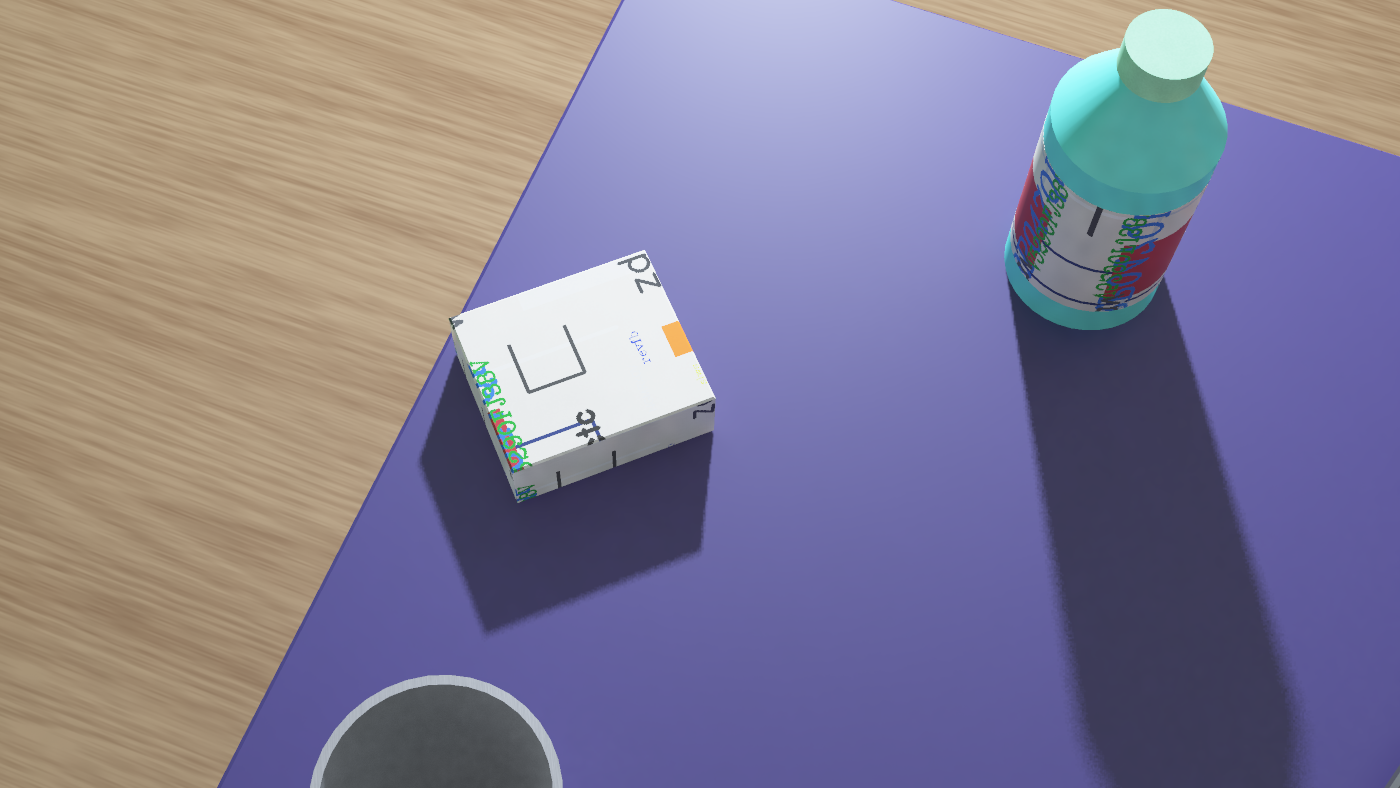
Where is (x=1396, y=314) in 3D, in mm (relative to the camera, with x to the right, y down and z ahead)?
(282, -32, 722)

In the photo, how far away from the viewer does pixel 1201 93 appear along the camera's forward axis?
62.1cm

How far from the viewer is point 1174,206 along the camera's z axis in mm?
640

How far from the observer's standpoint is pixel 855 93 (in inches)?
30.21

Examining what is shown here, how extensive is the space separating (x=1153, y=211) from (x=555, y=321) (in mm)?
225

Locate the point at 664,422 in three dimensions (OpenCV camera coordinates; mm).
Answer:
(-13, 11, 667)

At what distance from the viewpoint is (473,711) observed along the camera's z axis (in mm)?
556

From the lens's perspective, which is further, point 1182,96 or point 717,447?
point 717,447

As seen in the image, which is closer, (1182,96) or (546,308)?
(1182,96)

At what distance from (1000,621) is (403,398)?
80.7 centimetres

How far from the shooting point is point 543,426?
66.0cm

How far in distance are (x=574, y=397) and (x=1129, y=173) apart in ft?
0.711

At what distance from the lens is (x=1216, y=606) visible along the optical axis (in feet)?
2.174

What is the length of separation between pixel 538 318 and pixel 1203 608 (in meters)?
0.272

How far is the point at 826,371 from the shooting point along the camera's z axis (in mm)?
705

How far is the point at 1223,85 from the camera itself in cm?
153.8

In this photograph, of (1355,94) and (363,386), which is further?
(1355,94)

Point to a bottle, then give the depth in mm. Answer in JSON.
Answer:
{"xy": [1117, 175], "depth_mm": 627}
